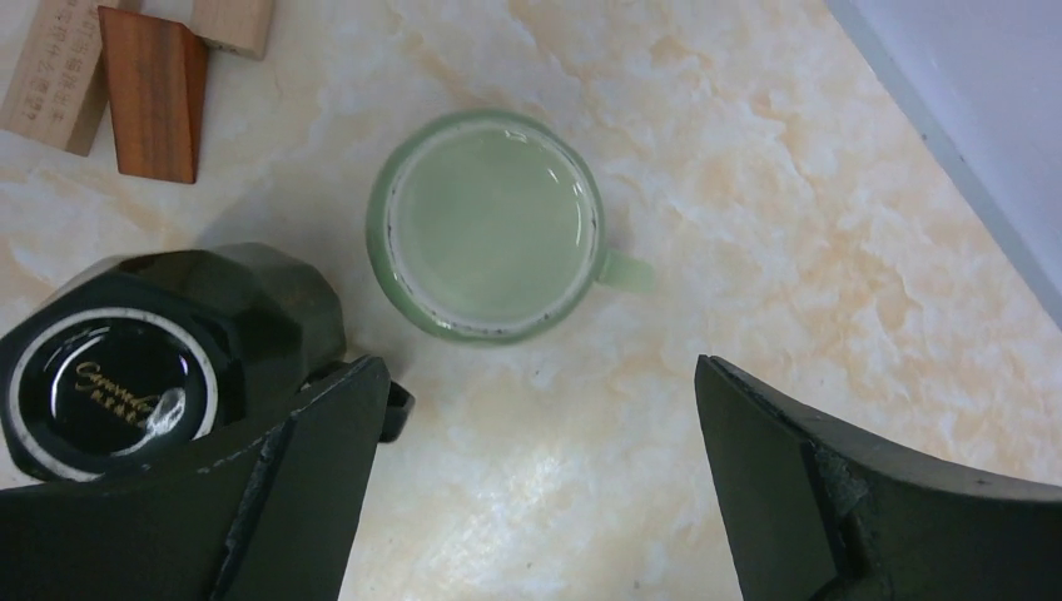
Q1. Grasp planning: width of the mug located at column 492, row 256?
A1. 3.1 inches

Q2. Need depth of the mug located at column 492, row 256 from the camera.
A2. 7.0 inches

